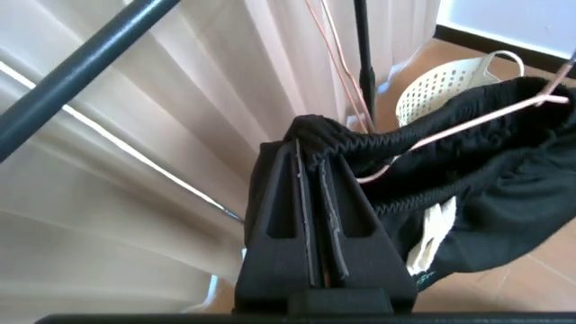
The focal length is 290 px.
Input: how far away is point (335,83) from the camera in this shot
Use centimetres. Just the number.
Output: 104.3
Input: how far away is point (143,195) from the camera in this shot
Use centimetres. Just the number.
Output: 69.0
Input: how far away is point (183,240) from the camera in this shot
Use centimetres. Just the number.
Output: 87.2
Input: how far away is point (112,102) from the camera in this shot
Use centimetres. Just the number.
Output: 53.8
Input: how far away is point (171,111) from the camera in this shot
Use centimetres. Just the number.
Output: 63.9
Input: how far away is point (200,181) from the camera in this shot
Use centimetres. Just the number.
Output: 80.5
